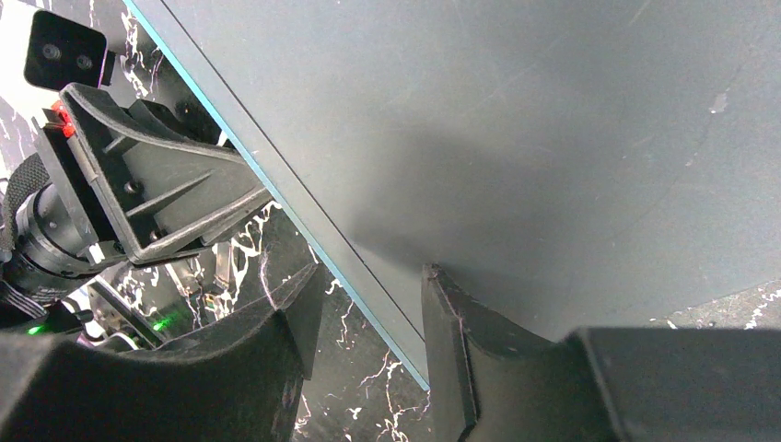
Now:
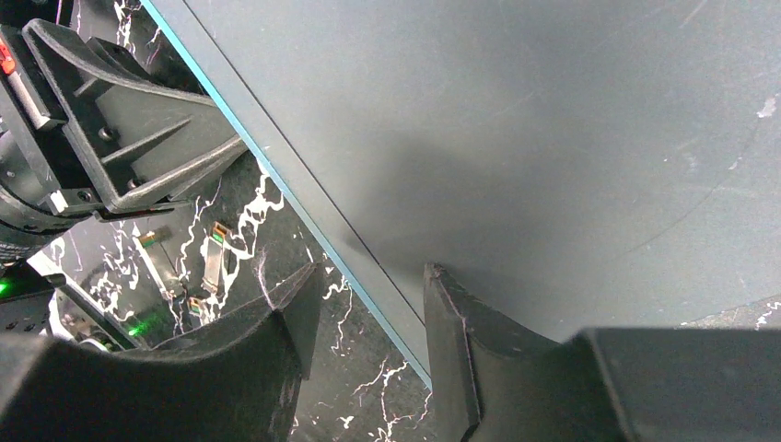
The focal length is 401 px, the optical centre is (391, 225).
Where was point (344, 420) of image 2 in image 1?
[353, 411]
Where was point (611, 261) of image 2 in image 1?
[586, 254]
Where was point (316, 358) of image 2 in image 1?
[322, 352]
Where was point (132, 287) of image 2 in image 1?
[153, 284]
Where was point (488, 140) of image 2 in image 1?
[460, 136]
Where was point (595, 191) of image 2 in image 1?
[566, 185]
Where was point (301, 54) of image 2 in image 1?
[282, 58]
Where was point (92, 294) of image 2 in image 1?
[119, 291]
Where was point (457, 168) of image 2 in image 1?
[433, 164]
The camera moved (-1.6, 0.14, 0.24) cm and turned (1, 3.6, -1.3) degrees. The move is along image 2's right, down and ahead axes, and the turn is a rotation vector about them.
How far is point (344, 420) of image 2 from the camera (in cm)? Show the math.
Same point in image 1: (353, 411)
Lens distortion: small
Without the rotation = (353, 411) rotated by (-1, -3.6, 1.3) degrees = (323, 420)
Parallax in x = 323 - 344 = -21 px
Pixels from centre = 323 - 391 = -68 px
Depth = (focal length * move right - pixels from centre * move ahead) / parallax = (401 * (-1.6) - (-68) * 0.24) / (-21) = (-641.6 - (-16.32)) / (-21) = -625.28 / (-21) = 29.8 cm
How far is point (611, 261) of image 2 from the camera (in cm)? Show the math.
Same point in image 1: (586, 254)
Lens distortion: small
Without the rotation = (586, 254) rotated by (-1, -3.6, 1.3) degrees = (555, 264)
Parallax in x = 555 - 611 = -56 px
Pixels from centre = 555 - 391 = 164 px
Depth = (focal length * move right - pixels from centre * move ahead) / parallax = (401 * (-1.6) - 164 * 0.24) / (-56) = (-641.6 - 39.36) / (-56) = -680.96 / (-56) = 12.2 cm
